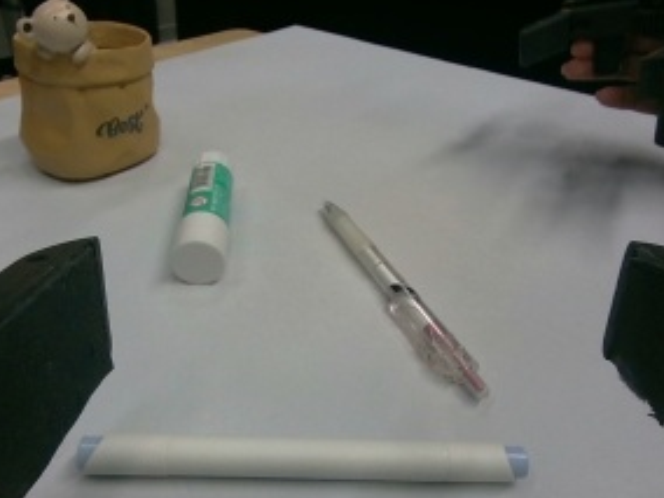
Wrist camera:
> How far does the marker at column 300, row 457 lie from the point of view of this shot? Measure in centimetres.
The z-distance from the camera to the marker at column 300, row 457 is 16.6 centimetres.
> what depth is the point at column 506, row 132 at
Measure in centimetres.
Looking through the camera, the point at column 506, row 132 is about 44.4 centimetres away.
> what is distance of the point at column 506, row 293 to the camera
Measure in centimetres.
In this image, the depth of the point at column 506, row 293 is roughly 25.8 centimetres.
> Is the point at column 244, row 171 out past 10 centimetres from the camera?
Yes.
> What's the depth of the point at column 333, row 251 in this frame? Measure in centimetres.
The estimated depth of the point at column 333, row 251 from the camera is 27.2 centimetres.
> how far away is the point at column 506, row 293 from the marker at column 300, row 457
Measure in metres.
In the real scene, the marker at column 300, row 457 and the point at column 506, row 293 are separated by 0.142 metres, point to point.
